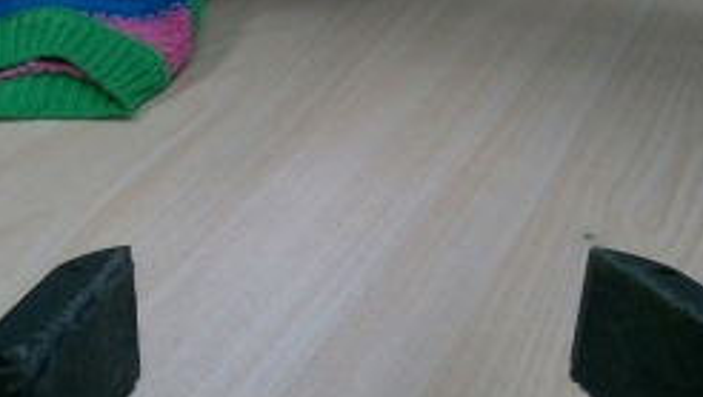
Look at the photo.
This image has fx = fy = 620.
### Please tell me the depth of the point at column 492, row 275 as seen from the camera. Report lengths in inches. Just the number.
7.7

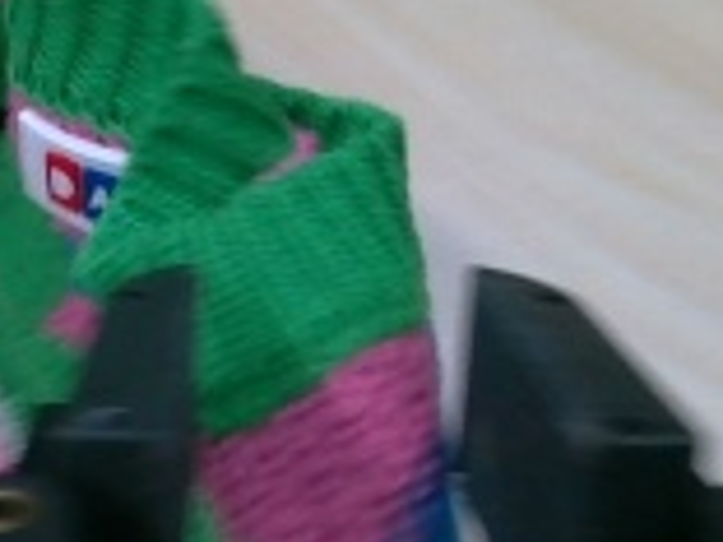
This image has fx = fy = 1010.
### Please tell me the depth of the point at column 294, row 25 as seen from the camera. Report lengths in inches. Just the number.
11.1

